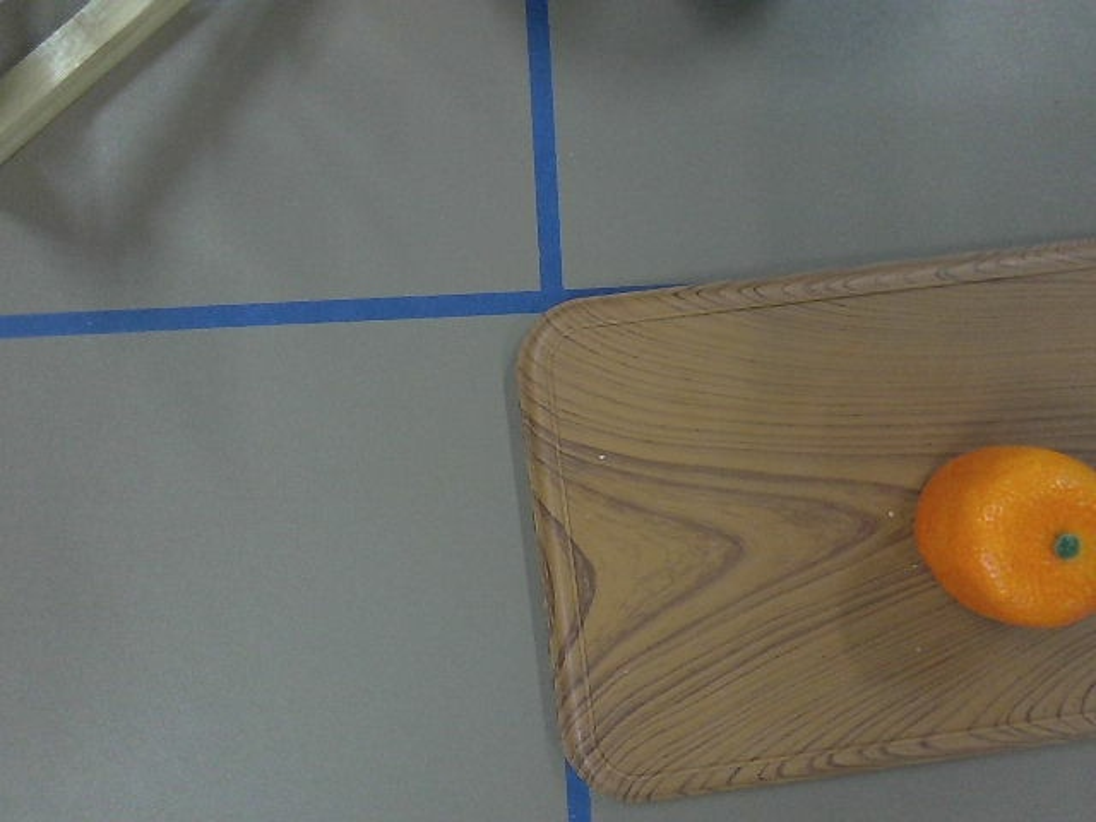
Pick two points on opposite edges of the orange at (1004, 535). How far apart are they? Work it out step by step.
Physical size ≈ 6.9 cm
Endpoints: (1004, 446), (1004, 624)
Size in pixels = 624 - 446 = 178 px
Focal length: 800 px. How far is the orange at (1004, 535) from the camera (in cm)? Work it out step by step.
Distance = focal length * physical size / size in pixels = 800 * 6.9 / 178 = 31.0 cm
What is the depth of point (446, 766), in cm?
34.5
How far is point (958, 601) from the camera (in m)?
0.34
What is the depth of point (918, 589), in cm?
34.5
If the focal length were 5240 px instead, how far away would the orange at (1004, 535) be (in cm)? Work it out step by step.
Distance = focal length * physical size / size in pixels = 5240 * 6.9 / 178 = 203.1 cm
